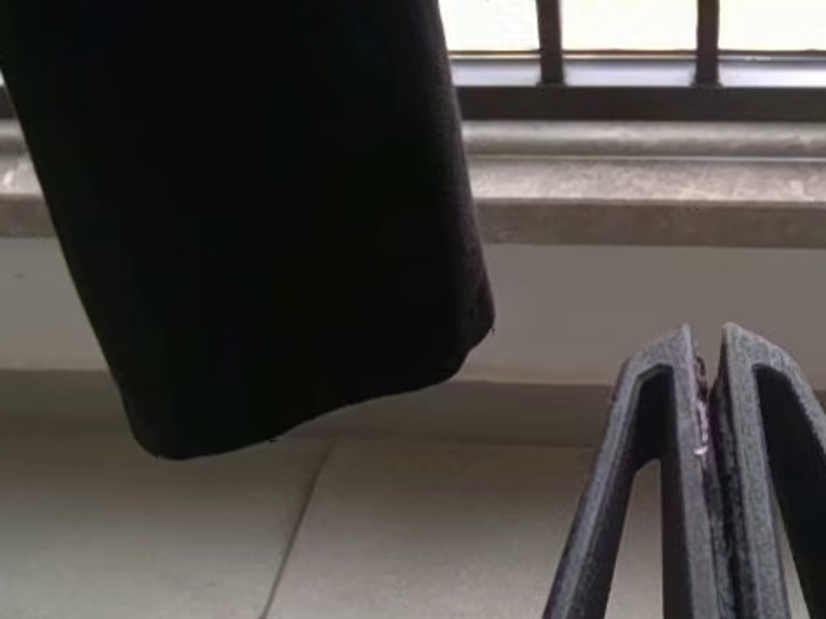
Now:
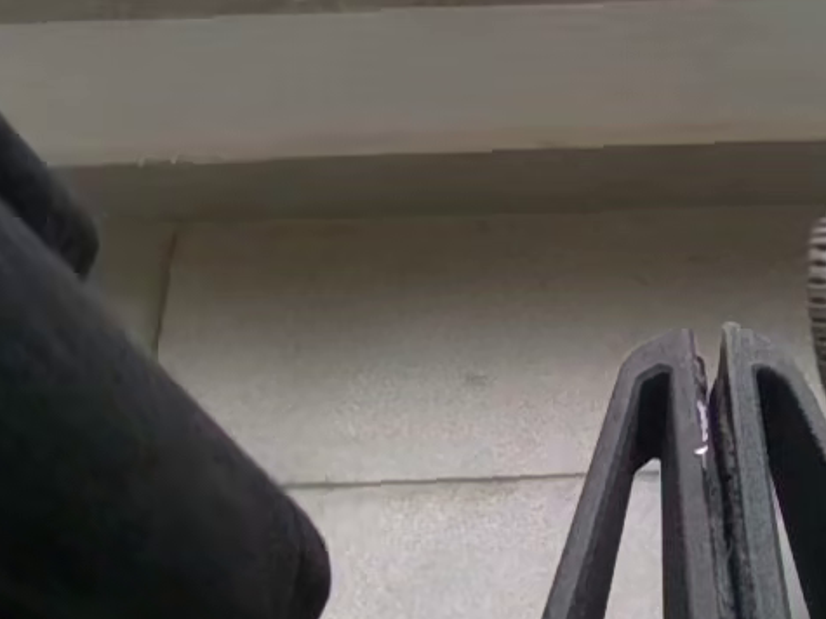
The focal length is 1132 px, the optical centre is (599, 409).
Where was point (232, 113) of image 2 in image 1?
hidden
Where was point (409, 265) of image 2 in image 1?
[525, 479]
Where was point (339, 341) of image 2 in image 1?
[458, 533]
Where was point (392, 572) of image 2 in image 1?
out of view
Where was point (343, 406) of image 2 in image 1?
[454, 584]
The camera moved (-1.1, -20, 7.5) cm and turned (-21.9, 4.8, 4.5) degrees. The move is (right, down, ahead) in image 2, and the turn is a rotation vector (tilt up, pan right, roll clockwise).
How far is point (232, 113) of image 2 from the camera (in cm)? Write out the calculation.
Same point in image 1: hidden, so can't triangulate
Depth ≈ 81.3 cm
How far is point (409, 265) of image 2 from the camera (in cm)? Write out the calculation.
Same point in image 1: (525, 479)
Lens distortion: small
Corrected for the turn = (525, 479) rotated by (21.9, -4.8, -4.5) degrees = (410, 42)
Shift in y = 42 - 265 = -223 px
Pixels from centre = 42 - 409 = -367 px
Depth = (focal length · move down - pixels from centre · move ahead) / shift = (1132 · (-20) - (-367) · 7.5) / (-223) = (-22640 - (-2752.5)) / (-223) = -19887.5 / (-223) = 89.2 cm
